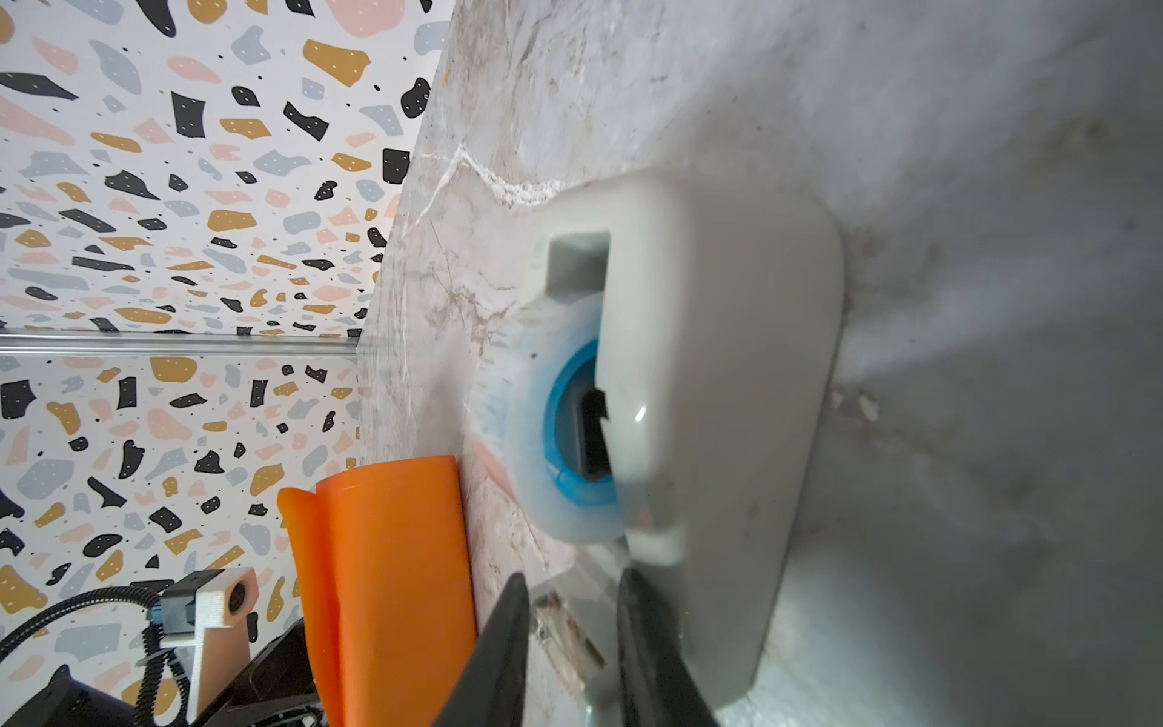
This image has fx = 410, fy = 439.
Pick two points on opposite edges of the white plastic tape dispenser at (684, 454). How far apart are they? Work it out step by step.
Real span ≈ 7.3 cm
Edges: (470, 403), (800, 483)
Apparent span = √((800 − 470)² + (483 − 403)²) = 340 px
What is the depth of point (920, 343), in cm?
7.5
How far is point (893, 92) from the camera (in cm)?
7.9
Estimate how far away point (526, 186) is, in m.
0.21
